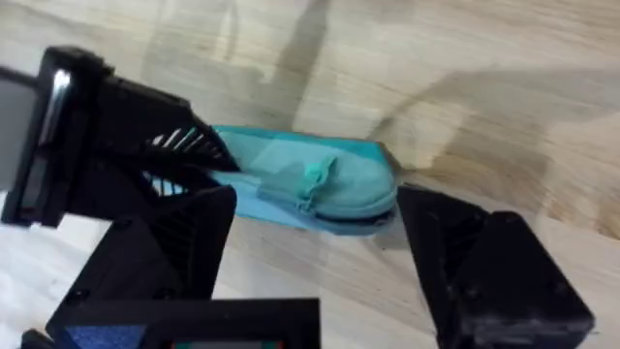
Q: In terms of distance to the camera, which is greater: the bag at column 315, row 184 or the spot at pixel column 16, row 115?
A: The bag at column 315, row 184 is more distant.
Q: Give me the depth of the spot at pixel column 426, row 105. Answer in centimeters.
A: About 30.1 cm from the camera.
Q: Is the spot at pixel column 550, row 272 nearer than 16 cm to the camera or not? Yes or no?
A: Yes.
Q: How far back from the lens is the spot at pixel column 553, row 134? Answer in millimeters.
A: The spot at pixel column 553, row 134 sits about 274 mm away.
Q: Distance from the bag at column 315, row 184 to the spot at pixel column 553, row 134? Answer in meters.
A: It's about 0.190 m.
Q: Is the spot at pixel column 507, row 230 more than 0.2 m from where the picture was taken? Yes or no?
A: No.
